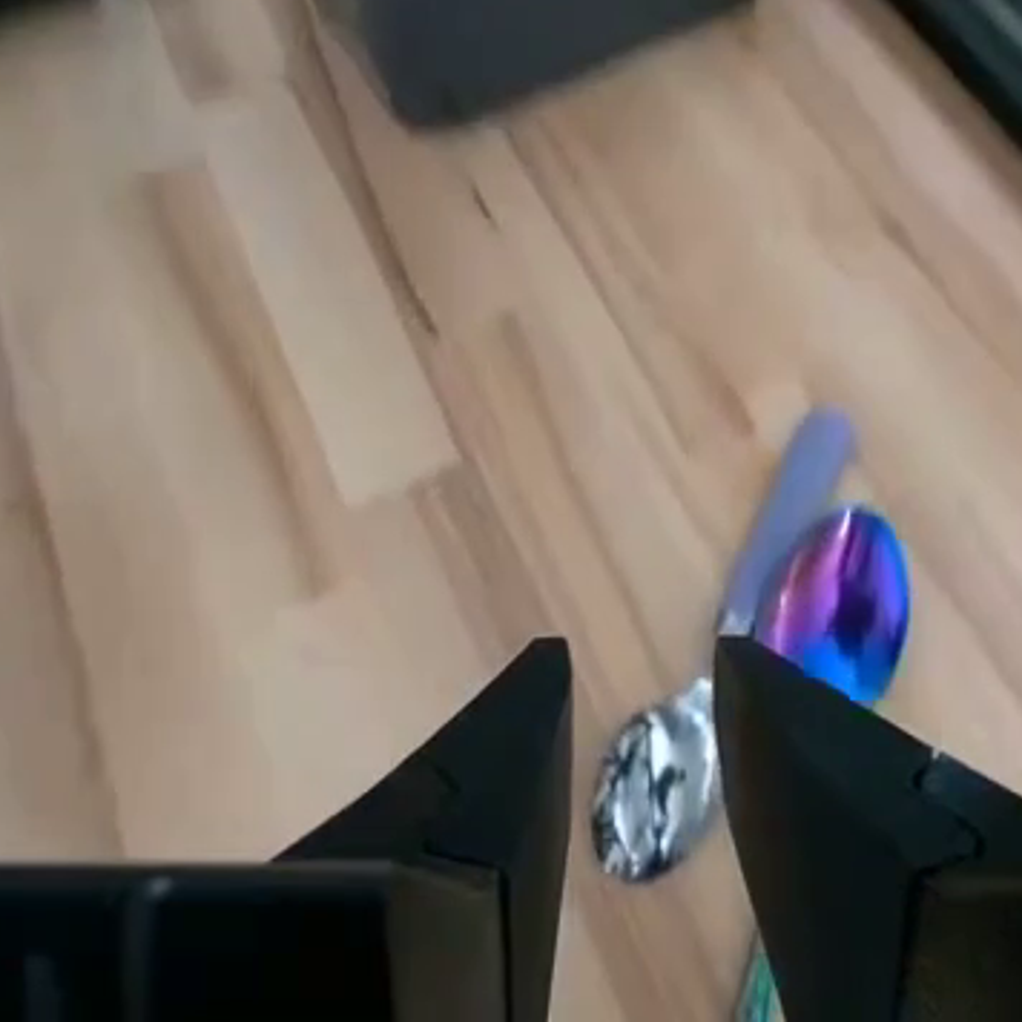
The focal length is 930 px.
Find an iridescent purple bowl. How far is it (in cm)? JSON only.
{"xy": [839, 595], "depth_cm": 26.5}
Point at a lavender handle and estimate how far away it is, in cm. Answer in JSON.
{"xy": [819, 449], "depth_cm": 31.1}
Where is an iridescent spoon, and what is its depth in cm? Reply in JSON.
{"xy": [661, 767], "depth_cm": 26.9}
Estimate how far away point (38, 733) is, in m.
0.280
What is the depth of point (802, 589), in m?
0.270
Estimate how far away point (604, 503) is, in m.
0.308
